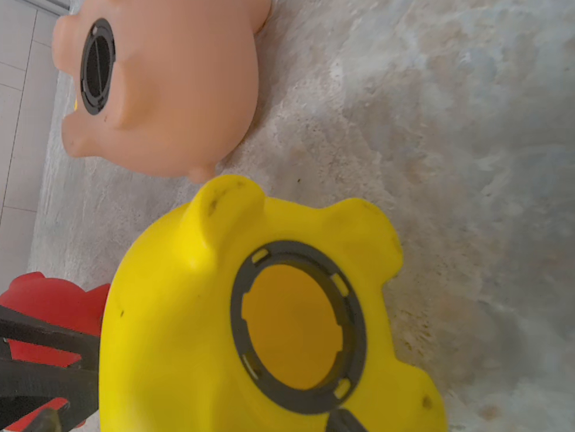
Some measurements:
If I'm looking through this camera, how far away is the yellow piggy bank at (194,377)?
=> 10.0 centimeters
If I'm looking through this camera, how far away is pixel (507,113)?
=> 15.4 centimeters
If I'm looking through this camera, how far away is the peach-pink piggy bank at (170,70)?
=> 17.1 centimeters
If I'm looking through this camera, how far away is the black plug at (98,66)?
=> 18.6 centimeters
